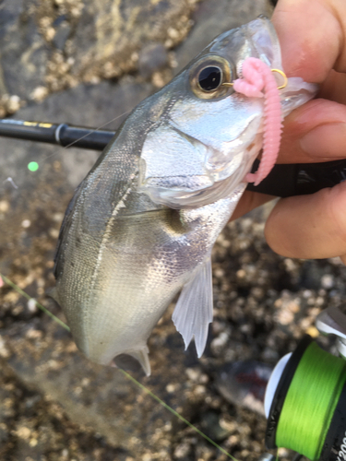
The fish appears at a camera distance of 13.5cm.
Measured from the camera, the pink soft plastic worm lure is 11.5cm away.
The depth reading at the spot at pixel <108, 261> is 14.7cm.
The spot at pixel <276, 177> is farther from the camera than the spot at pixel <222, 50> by 4.0cm.
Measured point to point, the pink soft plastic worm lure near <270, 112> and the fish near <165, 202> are 4.5cm apart.
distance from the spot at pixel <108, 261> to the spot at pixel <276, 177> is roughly 7.7cm
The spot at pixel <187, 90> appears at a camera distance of 12.9cm.
